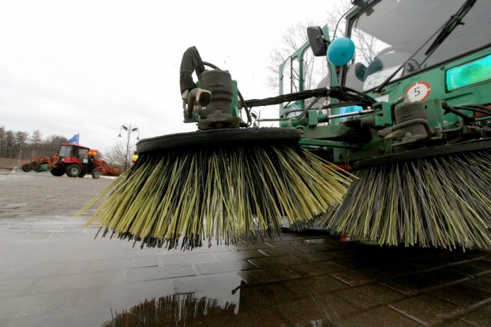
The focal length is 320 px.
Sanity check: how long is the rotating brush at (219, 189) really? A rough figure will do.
0.86 m.
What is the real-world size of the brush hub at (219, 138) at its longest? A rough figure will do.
0.52 m.
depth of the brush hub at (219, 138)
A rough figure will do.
0.99 m.
